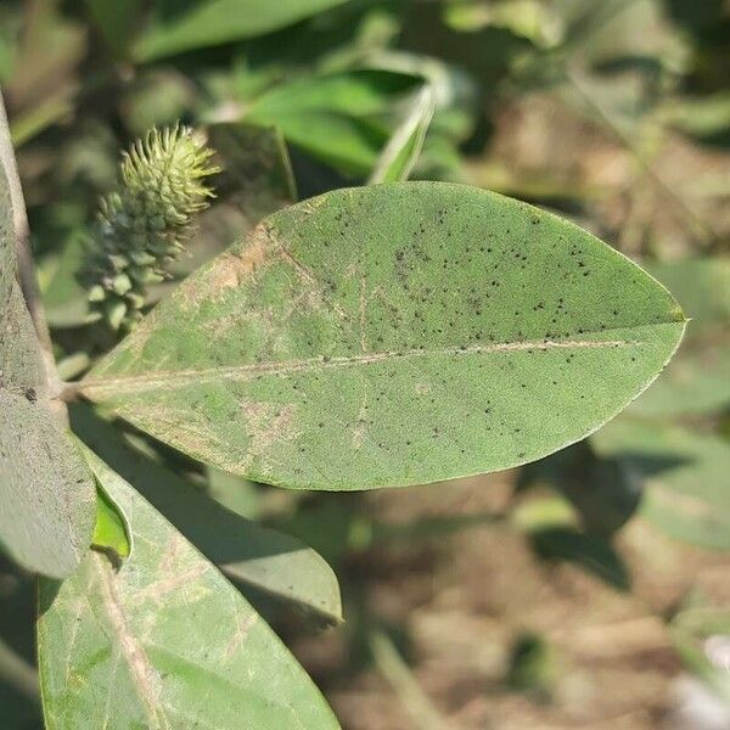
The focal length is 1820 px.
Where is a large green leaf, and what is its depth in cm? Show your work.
Location: (393, 343)
Endpoints: (86, 377), (675, 309)
Apparent span = sqrt((675 - 86)**2 + (377 - 309)**2) = 593 px
Physical span ~ 6.5 cm
Distance = focal length * physical span / apparent span = 1820 * 6.5 / 593 = 19.9 cm
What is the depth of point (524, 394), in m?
0.197
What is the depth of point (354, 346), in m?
0.202
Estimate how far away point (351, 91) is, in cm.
26.6
